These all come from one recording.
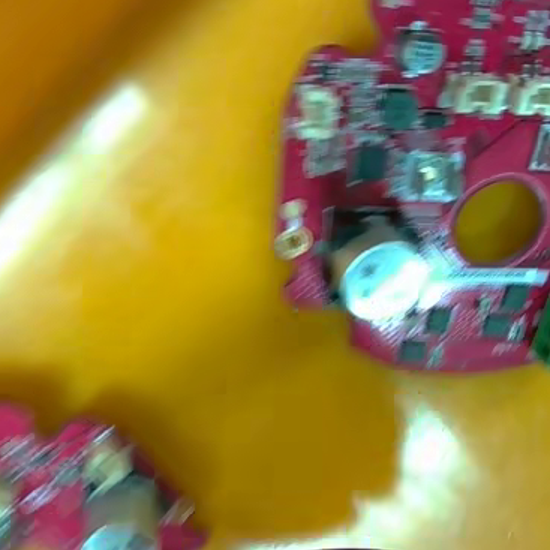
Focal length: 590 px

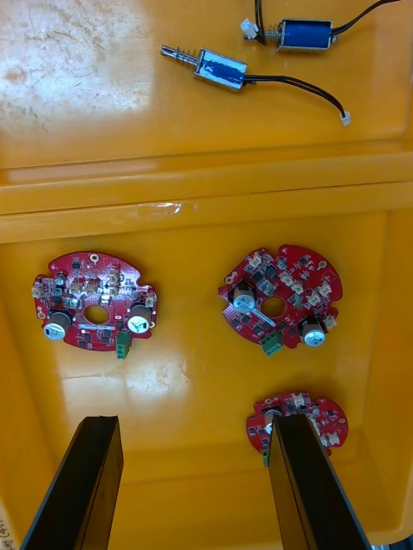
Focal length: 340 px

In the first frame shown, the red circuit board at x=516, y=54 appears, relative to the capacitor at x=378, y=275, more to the right.
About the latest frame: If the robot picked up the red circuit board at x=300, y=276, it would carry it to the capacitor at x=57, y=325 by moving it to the left in the frame.
